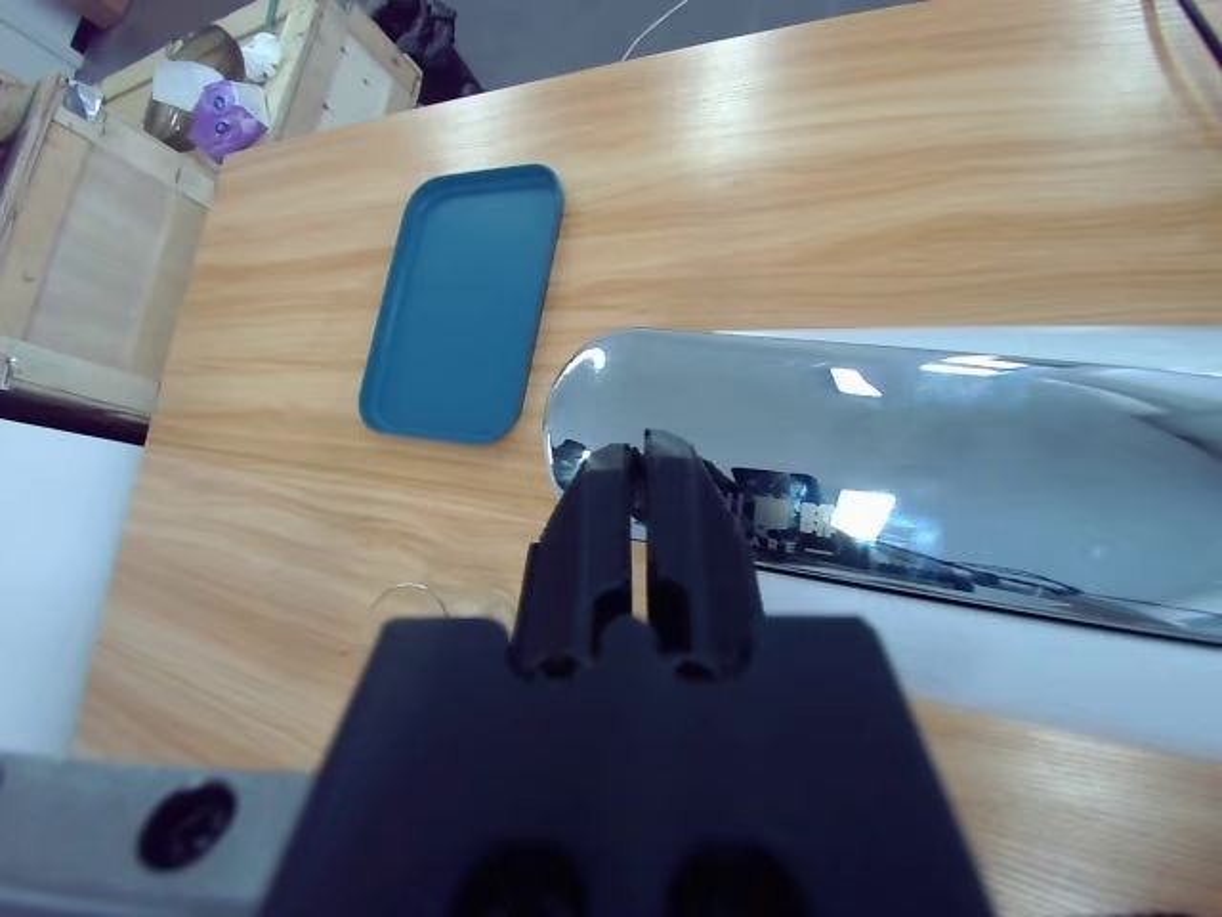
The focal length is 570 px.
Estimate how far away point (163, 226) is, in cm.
83.8
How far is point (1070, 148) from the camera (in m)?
0.320
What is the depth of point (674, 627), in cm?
7.5
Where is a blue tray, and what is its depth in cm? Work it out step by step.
Location: (447, 371)
Opposite edges: (432, 439), (491, 170)
Size in pixels = √((491 - 432)² + (439 - 170)²) = 275 px
Real size ≈ 24.0 cm
Depth = focal length × real size / size in pixels = 570 × 24.0 / 275 = 49.7 cm
